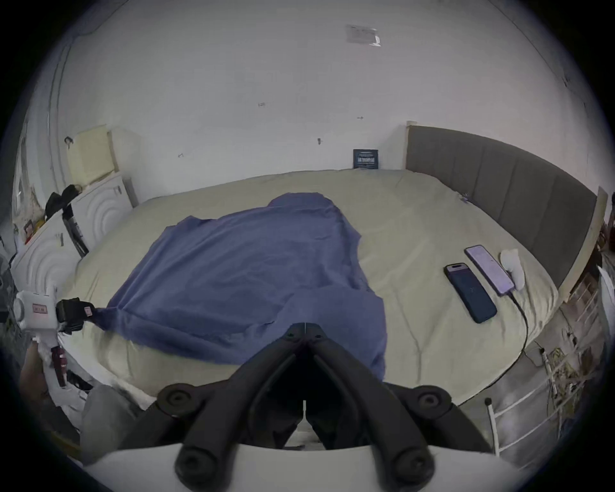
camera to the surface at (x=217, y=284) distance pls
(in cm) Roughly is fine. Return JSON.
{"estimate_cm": 34}
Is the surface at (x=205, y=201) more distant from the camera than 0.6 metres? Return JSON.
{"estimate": true}
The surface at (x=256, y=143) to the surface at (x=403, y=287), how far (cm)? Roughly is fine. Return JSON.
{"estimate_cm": 114}
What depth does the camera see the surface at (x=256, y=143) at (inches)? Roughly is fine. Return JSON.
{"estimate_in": 40}
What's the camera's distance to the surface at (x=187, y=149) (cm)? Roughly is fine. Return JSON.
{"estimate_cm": 98}
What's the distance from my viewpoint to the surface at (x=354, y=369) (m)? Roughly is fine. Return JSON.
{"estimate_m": 0.06}
